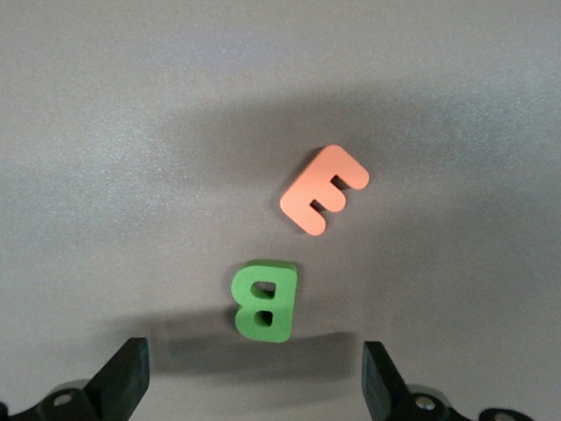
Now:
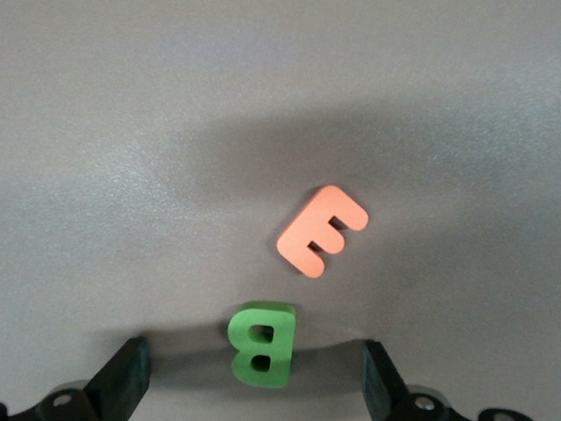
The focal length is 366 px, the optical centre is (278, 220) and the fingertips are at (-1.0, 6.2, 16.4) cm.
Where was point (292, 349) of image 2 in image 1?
[294, 307]
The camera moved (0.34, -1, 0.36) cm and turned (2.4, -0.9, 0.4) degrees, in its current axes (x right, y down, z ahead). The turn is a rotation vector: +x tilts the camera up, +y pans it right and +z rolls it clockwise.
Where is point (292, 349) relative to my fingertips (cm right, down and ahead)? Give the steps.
Match in image 1: (294, 307)
Lens distortion: small
Without the rotation = (294, 307) rotated by (-2.4, 0.9, -0.4) degrees = (301, 323)
Parallax in y = 323 − 349 = -26 px
Pixels from centre = 323 − 220 = 103 px
Depth = (focal length × move down − pixels from centre × move ahead) / parallax = (366 × (-1) − 103 × 0.36) / (-26) = (-366 − 37.08) / (-26) = -403.08 / (-26) = 15.5 cm
Right of the camera = (x − centre x) × depth / focal length = (292 − 278) × 15.5 / 366 = 0.6 cm
Down from the camera = (y − centre y) × depth / focal length = (349 − 220) × 15.5 / 366 = 5.5 cm
Offset = (right, down, depth) − fingertips = (0.6, 5.5, 15.5) − (-1.0, 6.2, 16.4) = (1.6, -0.7, -0.9) cm
Between the fingers? yes
